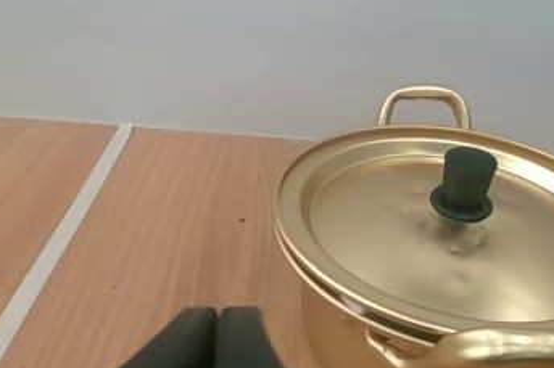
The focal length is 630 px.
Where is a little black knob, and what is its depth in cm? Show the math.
Location: (464, 182)
Opposite edges: (457, 221), (471, 148)
Size in the image = √((471 − 457)² + (221 − 148)²) = 74 px
True size ≈ 3.3 cm
Distance from the camera = focal length × true size / size in the image = 630 × 3.3 / 74 = 28.1 cm
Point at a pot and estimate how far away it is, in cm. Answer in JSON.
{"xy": [461, 346], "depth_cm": 20.9}
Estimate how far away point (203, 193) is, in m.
0.43
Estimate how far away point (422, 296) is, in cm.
24.0
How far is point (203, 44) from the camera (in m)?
0.47
